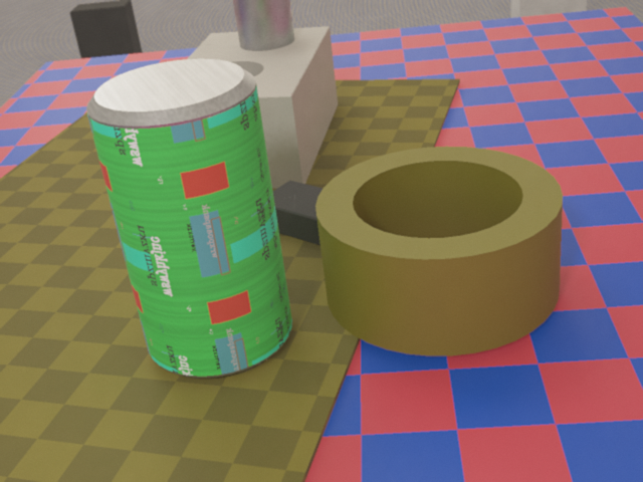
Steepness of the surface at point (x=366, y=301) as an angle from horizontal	90 degrees
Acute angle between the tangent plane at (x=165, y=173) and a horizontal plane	90 degrees
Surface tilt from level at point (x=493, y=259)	90 degrees
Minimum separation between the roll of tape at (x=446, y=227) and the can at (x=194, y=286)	1.9cm
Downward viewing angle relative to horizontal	29 degrees
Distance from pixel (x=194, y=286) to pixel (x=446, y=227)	15.2cm
